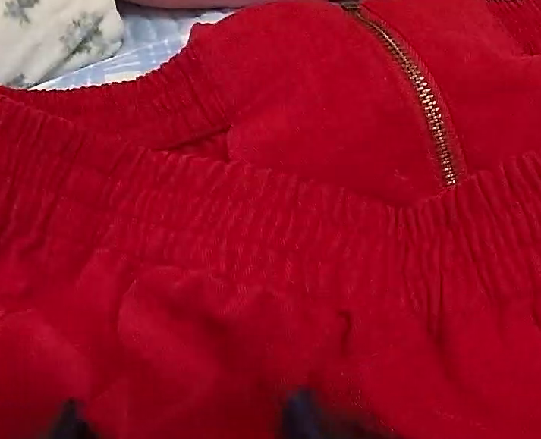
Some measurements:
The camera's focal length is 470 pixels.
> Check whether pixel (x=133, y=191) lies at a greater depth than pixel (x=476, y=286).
Yes
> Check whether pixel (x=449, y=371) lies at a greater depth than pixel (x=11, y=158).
No
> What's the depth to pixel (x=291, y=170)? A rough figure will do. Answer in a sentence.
That's 6 in.
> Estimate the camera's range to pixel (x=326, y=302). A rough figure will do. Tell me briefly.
Approximately 6 in.
